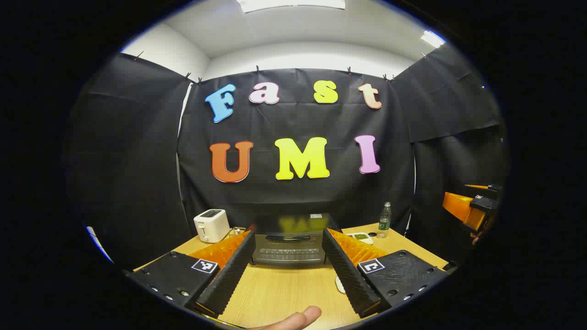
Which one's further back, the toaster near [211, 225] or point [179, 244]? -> Point [179, 244] is further away.
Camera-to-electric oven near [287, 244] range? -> The electric oven near [287, 244] sits about 40.2 centimetres away.
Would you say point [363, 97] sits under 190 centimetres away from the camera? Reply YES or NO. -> YES.
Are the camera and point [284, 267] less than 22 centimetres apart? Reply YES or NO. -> NO.
